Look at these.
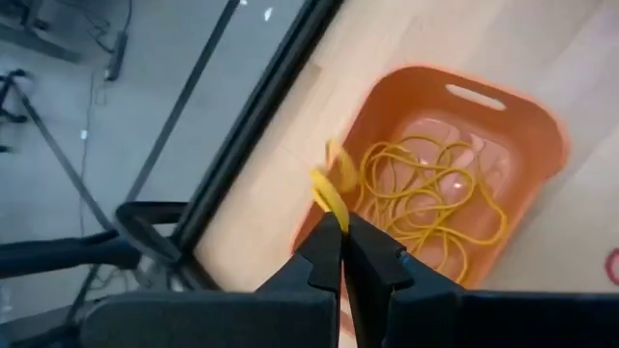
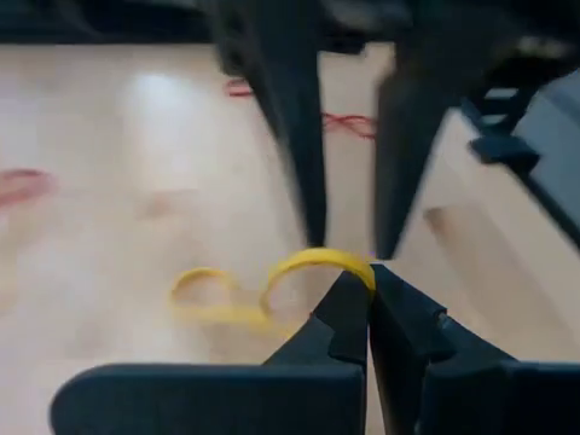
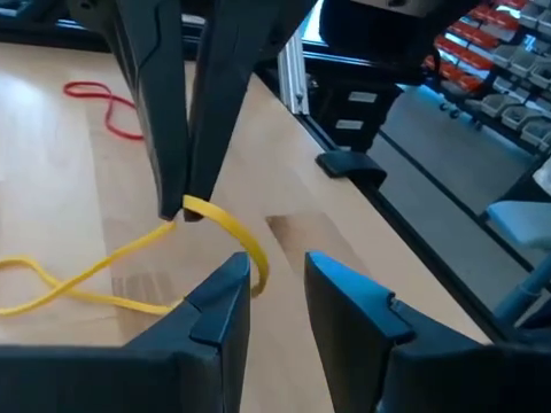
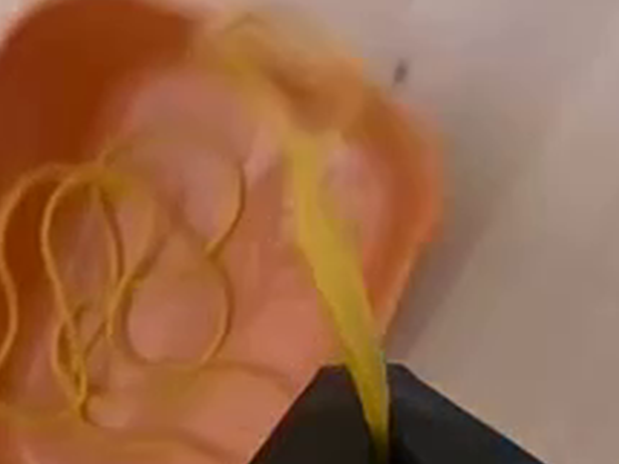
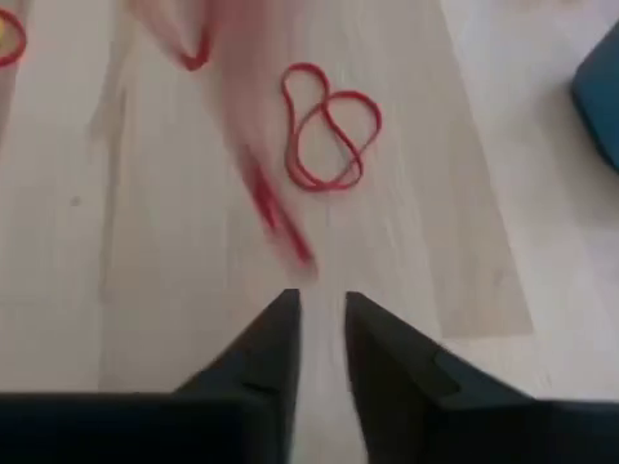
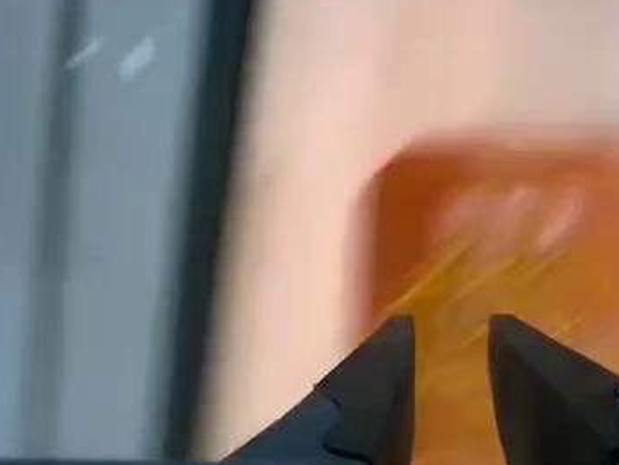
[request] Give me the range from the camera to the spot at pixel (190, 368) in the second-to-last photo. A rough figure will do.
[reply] 152 mm
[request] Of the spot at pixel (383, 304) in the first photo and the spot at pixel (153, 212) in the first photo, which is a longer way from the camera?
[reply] the spot at pixel (153, 212) in the first photo
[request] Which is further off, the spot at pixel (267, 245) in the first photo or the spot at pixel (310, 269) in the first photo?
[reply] the spot at pixel (267, 245) in the first photo
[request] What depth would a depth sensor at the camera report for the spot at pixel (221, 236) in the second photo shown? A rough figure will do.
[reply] 232 mm
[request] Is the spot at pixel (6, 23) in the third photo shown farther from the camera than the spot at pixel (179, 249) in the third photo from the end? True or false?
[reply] true
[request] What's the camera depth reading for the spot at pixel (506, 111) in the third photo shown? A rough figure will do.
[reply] 2871 mm
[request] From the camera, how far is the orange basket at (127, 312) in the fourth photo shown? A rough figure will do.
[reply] 259 mm
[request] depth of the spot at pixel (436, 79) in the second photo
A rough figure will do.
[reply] 111 mm
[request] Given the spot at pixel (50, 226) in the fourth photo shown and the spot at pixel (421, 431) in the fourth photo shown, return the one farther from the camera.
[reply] the spot at pixel (50, 226) in the fourth photo shown
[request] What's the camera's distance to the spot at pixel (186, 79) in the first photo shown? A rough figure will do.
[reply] 1592 mm
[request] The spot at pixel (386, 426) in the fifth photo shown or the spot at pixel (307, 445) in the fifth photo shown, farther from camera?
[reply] the spot at pixel (307, 445) in the fifth photo shown
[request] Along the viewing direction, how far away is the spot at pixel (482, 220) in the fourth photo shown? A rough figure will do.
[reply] 247 mm
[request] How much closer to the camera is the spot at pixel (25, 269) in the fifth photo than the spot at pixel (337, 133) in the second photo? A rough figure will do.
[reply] 157 mm
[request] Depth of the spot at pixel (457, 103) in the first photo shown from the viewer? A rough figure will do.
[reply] 192 mm
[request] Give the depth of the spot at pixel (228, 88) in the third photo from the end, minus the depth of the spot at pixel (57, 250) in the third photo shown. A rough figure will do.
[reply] 83 mm
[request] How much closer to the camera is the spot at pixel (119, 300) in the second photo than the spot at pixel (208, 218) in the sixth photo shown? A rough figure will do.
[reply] 85 mm
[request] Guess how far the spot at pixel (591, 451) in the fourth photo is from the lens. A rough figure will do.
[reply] 248 mm
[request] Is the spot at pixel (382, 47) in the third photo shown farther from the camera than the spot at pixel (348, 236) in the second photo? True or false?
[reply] false
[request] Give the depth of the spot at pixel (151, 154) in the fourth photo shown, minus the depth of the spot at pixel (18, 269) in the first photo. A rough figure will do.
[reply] -993 mm
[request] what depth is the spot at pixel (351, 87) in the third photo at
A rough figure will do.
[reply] 502 mm
